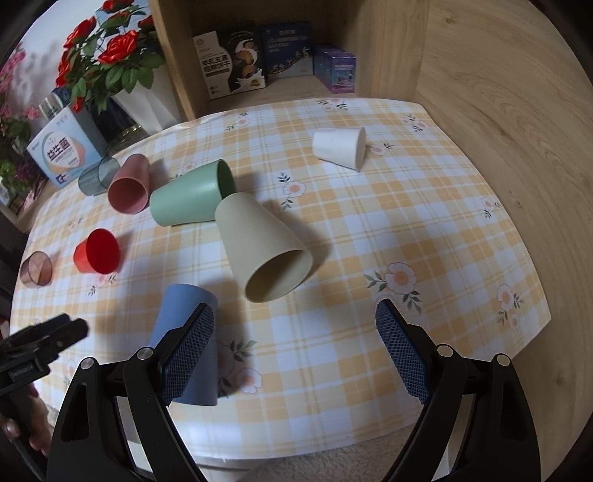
For someone behind the camera facing the same way, is the green cup at column 192, row 198 on their left-hand side?
yes

If the image were flipped vertically, which would be further left, the pink cup at column 128, row 191 or the white cup at column 340, row 146?
the pink cup

As a shutter curtain closes across the frame starting from the right, which is hidden last, the beige cup at column 250, row 223 or the white cup at column 340, row 146?
the beige cup

In Hebrew reading order, which of the beige cup at column 250, row 223 or the pink cup at column 128, row 191 would be read first?
the beige cup

If we cropped this photo down to only its right half, would the blue cup at column 180, row 301 still be in it?
no

